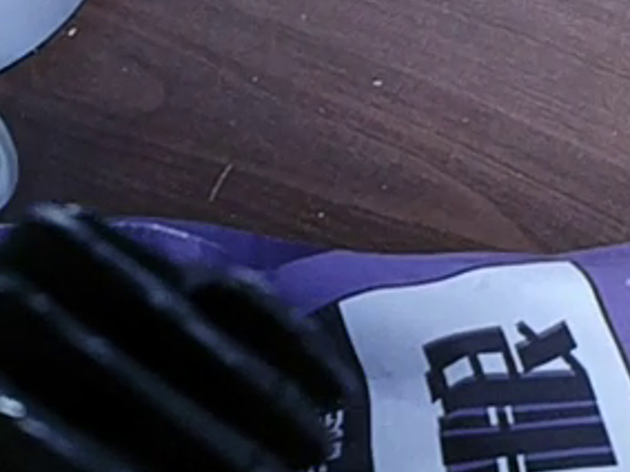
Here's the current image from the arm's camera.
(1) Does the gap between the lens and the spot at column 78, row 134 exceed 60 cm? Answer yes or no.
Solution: No.
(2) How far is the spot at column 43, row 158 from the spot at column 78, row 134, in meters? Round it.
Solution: Close to 0.02 m.
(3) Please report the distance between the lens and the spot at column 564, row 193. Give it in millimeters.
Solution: 297 mm, roughly.
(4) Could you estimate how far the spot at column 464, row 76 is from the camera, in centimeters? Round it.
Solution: The camera is 33 cm from the spot at column 464, row 76.
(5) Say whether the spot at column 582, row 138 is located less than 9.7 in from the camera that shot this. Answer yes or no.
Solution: No.
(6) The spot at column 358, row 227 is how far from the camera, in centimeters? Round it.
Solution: 30 cm, roughly.
